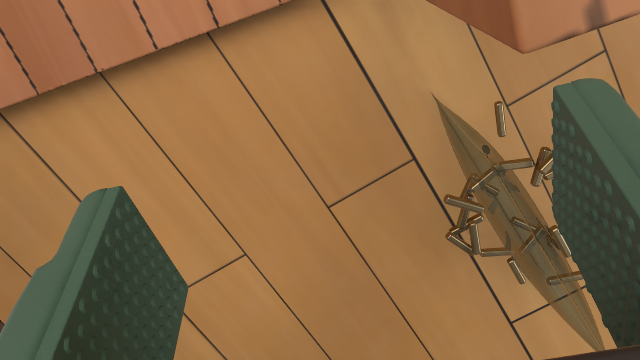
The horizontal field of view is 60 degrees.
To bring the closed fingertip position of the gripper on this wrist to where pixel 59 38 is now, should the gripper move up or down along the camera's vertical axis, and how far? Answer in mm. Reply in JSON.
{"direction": "up", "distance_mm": 110}

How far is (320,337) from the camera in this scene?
22.58 inches

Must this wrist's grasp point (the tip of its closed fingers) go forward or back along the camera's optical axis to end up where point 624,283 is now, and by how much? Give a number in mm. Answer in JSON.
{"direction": "back", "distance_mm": 38}

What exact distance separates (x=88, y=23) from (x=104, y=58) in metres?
0.027

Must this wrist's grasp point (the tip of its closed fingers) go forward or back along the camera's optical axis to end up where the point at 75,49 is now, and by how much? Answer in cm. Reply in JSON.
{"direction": "forward", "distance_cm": 28.8}

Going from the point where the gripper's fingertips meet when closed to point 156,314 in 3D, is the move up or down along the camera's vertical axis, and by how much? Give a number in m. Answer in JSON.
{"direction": "down", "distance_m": 0.026}

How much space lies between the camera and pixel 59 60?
421mm

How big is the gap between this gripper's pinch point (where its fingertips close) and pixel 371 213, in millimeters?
388

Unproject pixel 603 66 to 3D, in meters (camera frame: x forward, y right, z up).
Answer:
(0.470, 0.239, 0.096)

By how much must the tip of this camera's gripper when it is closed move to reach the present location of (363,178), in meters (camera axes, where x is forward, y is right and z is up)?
(0.369, 0.033, 0.006)

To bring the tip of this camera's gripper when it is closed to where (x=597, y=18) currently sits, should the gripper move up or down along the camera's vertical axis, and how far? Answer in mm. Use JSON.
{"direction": "up", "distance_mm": 41}

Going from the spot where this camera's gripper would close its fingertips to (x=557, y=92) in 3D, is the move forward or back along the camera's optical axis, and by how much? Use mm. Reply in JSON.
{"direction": "back", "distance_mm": 21}

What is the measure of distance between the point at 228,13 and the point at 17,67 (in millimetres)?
165

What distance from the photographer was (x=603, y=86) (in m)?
0.106

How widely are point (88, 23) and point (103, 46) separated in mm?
19

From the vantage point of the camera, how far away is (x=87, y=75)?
428 millimetres

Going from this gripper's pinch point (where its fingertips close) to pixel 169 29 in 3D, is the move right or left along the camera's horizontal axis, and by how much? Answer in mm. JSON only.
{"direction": "left", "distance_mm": 118}

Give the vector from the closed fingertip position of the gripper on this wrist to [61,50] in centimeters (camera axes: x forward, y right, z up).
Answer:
(28.7, -20.0, 10.2)

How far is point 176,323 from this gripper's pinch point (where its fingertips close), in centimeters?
5.2

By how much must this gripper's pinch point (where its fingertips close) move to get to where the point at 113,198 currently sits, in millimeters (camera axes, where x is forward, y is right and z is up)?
(-8, -51, 1)
